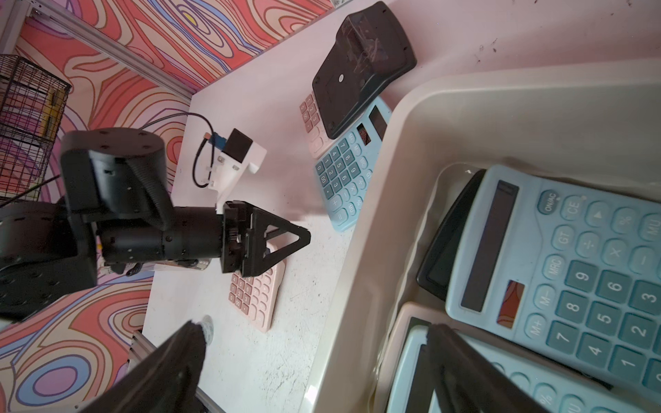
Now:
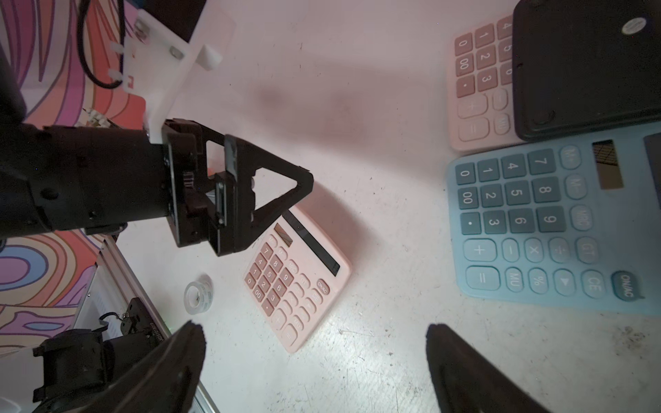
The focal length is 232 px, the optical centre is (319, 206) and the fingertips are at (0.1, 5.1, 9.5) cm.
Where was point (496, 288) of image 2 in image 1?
[347, 219]
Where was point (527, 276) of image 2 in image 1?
[355, 203]
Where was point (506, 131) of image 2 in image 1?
[327, 138]
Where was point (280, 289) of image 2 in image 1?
[248, 290]
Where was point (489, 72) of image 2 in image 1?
[314, 116]
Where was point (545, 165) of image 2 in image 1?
[344, 146]
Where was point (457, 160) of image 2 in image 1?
[315, 163]
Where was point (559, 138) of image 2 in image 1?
[345, 132]
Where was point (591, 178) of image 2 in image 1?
[360, 142]
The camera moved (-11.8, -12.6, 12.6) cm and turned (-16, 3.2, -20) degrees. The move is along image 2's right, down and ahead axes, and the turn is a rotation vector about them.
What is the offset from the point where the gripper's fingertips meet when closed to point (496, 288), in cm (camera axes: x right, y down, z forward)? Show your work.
Match in image 1: (347, 219)
Lens distortion: small
Corrected for the turn = (347, 219) rotated by (16, -3.2, 20) degrees = (340, 162)
Shift in x = 340 - 496 = -156 px
Pixels from centre = 340 - 319 = 21 px
Depth = (focal length * move right - pixels from centre * move ahead) / shift = (232 * (-11.8) - 21 * 12.6) / (-156) = (-2737.6 - 264.6) / (-156) = -3002.2 / (-156) = 19.2 cm
Right of the camera ≈ 14.8 cm
Down from the camera ≈ 6.4 cm
From the fingertips = (right, down, depth) - fingertips = (14.8, 6.4, 19.2) - (0.1, 5.1, 9.5) = (14.7, 1.3, 9.7) cm
Between the fingers? no
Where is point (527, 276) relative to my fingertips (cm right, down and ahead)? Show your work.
Match in image 1: (355, 203)
Lens distortion: small
Corrected for the turn = (355, 203) rotated by (16, -3.2, 20) degrees = (353, 149)
Shift in x = 353 - 527 = -174 px
Pixels from centre = 353 - 319 = 34 px
Depth = (focal length * move right - pixels from centre * move ahead) / shift = (232 * (-11.8) - 34 * 12.6) / (-174) = (-2737.6 - 428.4) / (-174) = -3166 / (-174) = 18.2 cm
Right of the camera ≈ 16.5 cm
Down from the camera ≈ 5.2 cm
From the fingertips = (right, down, depth) - fingertips = (16.5, 5.2, 18.2) - (0.1, 5.1, 9.5) = (16.4, 0.1, 8.7) cm
Between the fingers? no
